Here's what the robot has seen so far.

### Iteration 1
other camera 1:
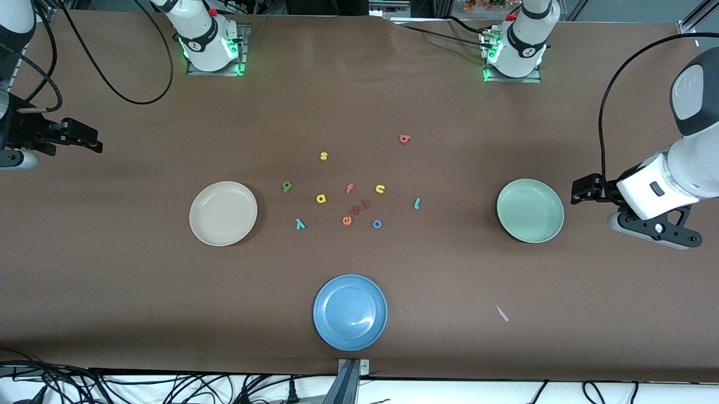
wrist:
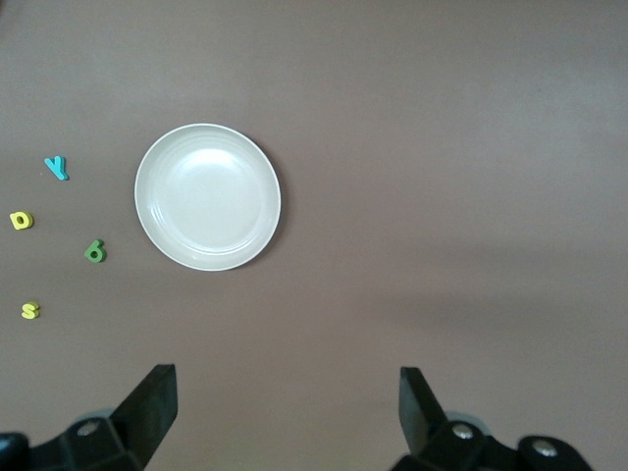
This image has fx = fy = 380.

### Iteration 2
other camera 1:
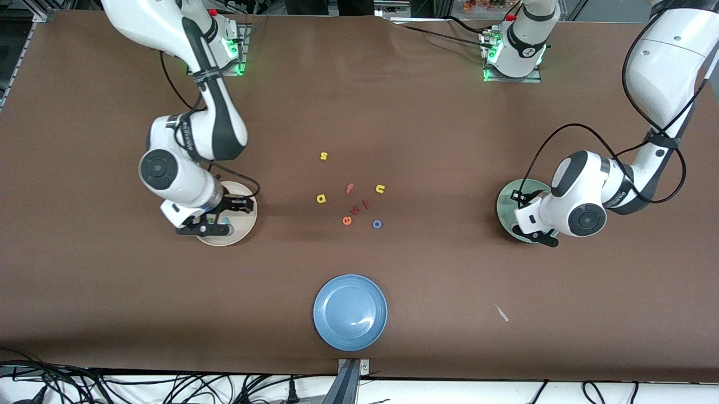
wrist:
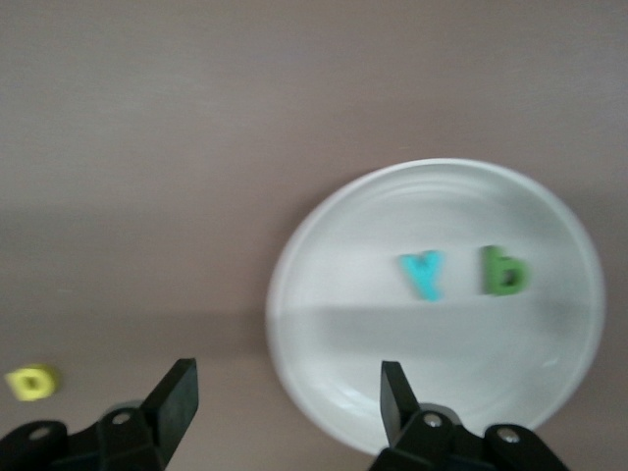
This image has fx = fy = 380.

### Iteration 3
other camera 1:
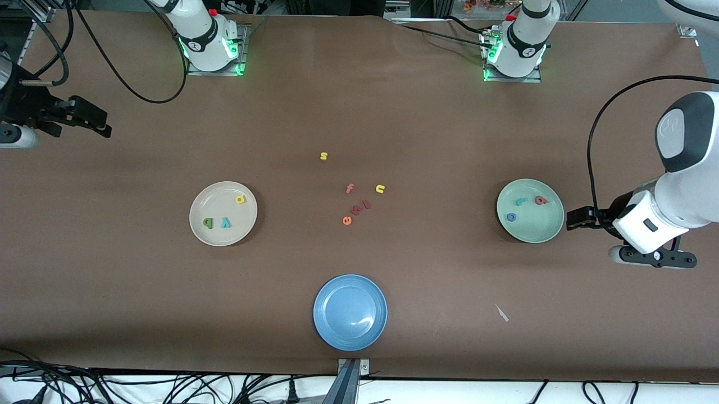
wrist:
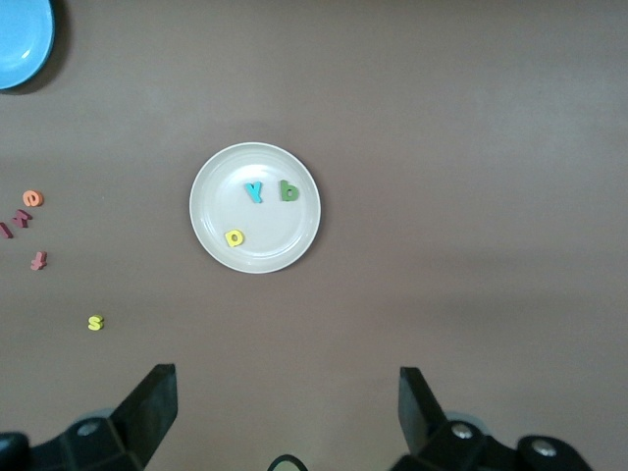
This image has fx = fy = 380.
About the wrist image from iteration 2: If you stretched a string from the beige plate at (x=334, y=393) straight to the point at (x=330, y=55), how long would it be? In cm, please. About 21.8 centimetres
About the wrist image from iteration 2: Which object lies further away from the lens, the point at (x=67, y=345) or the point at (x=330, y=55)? The point at (x=67, y=345)
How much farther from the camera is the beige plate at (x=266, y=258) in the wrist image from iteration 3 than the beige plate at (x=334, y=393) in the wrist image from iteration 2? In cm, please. 34.3 centimetres
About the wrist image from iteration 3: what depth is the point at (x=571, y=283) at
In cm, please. About 60.4 centimetres
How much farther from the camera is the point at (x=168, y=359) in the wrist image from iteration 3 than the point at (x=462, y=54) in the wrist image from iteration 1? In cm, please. 17.1 centimetres
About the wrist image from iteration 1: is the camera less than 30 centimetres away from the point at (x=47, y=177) No
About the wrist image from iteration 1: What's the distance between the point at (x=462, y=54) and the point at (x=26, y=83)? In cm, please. About 57.9 centimetres
